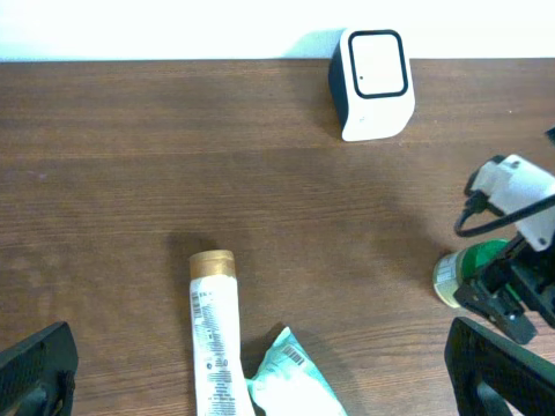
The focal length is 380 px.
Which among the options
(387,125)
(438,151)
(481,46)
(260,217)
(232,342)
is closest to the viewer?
(232,342)

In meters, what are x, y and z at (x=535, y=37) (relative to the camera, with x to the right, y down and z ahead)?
(0.394, -0.260, 0.581)

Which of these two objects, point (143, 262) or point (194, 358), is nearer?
point (194, 358)

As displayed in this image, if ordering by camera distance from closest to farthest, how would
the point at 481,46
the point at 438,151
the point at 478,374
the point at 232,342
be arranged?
the point at 478,374, the point at 232,342, the point at 438,151, the point at 481,46

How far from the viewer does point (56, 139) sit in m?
0.448

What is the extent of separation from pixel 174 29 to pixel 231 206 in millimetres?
238

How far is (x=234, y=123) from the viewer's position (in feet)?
1.623

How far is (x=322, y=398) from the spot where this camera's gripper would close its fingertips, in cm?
30.8

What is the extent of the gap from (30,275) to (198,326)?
0.192m

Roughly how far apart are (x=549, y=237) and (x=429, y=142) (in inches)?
10.69

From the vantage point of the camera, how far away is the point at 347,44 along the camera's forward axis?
0.461 meters

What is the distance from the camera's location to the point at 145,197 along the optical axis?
0.440m

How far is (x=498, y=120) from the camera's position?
569 mm

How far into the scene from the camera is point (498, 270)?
30.9cm

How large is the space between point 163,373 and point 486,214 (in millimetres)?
445

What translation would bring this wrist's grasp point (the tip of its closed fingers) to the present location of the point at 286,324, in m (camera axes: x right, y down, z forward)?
(0.013, 0.095, 0.320)

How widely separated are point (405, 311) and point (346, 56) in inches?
12.37

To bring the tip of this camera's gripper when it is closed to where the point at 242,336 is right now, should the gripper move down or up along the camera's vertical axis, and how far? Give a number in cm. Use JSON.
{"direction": "down", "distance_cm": 10.5}

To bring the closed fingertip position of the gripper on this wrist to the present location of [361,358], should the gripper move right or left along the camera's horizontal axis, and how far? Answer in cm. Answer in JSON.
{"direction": "right", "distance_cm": 9.6}

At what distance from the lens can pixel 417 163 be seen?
1.702 feet

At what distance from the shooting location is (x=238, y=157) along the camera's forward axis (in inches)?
18.83

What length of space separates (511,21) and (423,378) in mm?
503

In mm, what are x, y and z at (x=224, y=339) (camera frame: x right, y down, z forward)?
(-51, 125, 356)

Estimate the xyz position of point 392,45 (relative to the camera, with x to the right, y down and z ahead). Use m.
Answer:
(0.143, -0.202, 0.470)

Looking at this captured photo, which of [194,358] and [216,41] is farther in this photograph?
[216,41]

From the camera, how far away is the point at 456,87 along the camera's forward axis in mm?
578

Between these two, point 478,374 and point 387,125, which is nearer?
point 478,374
